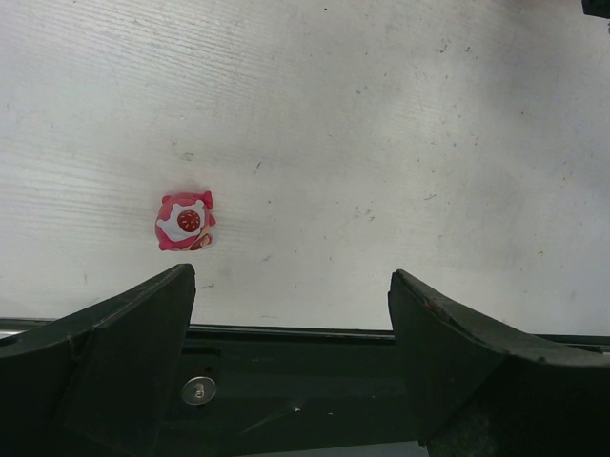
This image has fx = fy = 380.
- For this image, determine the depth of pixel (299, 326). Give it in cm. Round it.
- about 35 cm
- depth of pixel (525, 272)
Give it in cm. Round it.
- about 43 cm
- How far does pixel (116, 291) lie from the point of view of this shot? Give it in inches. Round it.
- about 11 in
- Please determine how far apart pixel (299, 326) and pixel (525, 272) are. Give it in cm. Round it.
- about 27 cm
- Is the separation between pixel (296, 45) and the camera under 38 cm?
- yes
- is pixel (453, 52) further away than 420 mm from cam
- no
